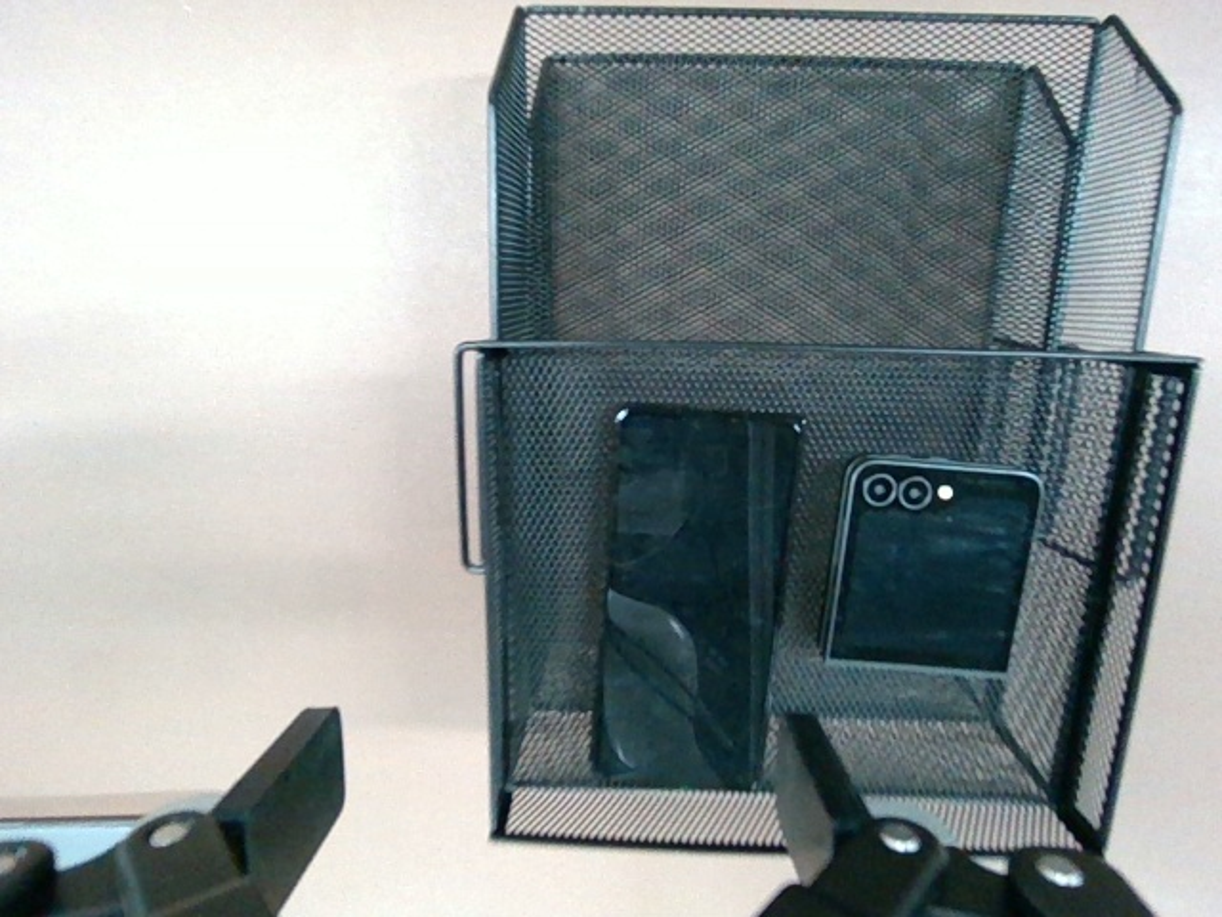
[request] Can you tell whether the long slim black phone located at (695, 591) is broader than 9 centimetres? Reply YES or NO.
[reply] NO
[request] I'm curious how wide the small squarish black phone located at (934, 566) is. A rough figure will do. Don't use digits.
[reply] seven centimetres
